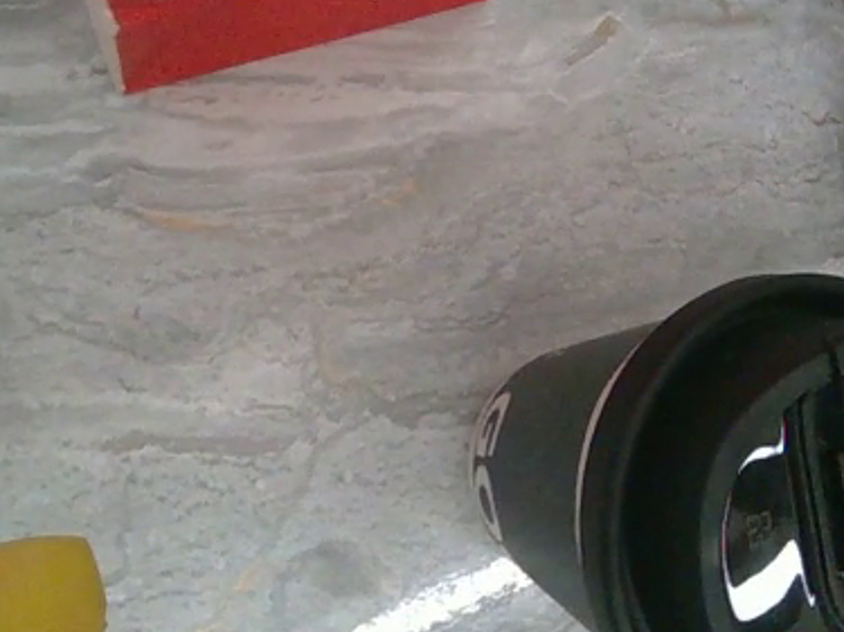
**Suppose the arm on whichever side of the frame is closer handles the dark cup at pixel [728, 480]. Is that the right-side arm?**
yes

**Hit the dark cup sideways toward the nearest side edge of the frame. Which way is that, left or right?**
right

